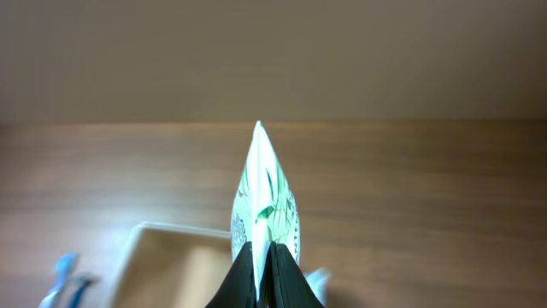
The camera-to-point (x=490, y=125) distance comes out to 58.3 cm.
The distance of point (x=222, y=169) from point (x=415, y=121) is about 44.1 cm.
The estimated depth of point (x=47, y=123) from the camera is 78.4 cm.
